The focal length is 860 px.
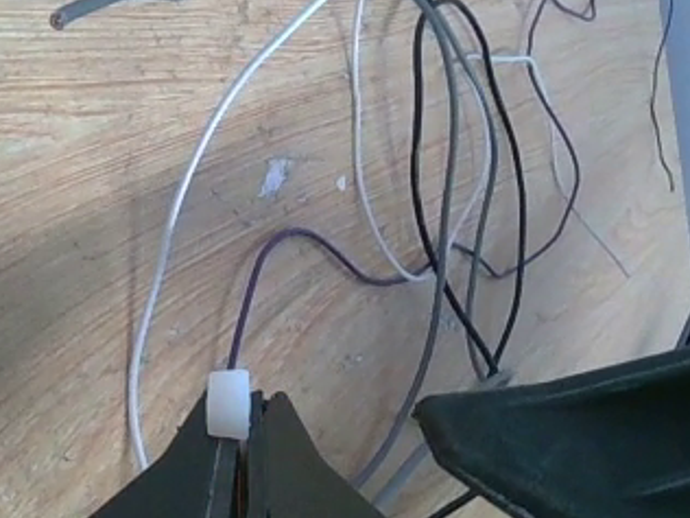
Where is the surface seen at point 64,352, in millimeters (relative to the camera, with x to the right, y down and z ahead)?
(-56, 19, 166)

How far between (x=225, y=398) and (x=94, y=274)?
0.063m

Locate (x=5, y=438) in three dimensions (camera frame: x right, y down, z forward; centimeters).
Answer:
(-6.4, 3.4, 15.2)

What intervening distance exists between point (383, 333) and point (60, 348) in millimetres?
133

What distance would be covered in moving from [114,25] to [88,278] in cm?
5.7

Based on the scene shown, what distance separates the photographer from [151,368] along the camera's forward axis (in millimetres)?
187

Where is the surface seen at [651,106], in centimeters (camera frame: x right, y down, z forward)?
(20.8, -10.4, 62.1)

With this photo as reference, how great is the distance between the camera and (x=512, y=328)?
1.235 feet

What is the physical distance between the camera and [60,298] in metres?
0.167

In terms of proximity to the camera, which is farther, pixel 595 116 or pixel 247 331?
pixel 595 116

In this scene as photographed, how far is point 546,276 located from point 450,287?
0.110 metres

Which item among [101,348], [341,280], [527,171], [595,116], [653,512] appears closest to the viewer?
[653,512]

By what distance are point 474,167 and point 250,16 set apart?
147mm

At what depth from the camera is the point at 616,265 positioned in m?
0.525

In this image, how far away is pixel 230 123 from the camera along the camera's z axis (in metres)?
0.219

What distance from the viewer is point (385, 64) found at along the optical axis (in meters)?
0.295

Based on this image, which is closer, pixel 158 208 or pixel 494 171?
pixel 158 208

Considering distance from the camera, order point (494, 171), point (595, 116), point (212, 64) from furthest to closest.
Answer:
point (595, 116)
point (494, 171)
point (212, 64)

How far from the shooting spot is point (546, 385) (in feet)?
0.537

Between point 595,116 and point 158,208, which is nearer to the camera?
point 158,208

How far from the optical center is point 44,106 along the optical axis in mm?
167

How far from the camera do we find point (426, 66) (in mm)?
321

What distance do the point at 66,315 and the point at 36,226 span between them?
0.019 metres
